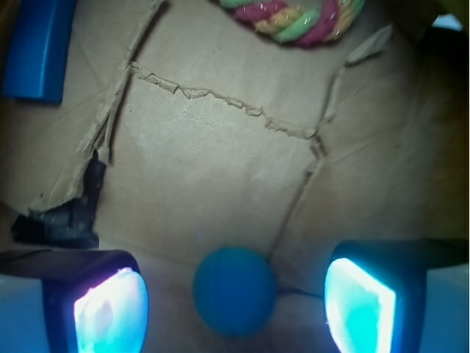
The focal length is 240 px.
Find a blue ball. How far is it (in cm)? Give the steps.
Pixel: (233, 286)
Edge pixels: (235, 248), (235, 336)
Apparent size = 336 - 248 = 88 px
Real size ≈ 3.8 cm
Distance = focal length · real size / apparent size = 240 · 3.8 / 88 = 10.4 cm
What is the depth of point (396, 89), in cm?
12.7
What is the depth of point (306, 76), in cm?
12.8
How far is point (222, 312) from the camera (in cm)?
10.3
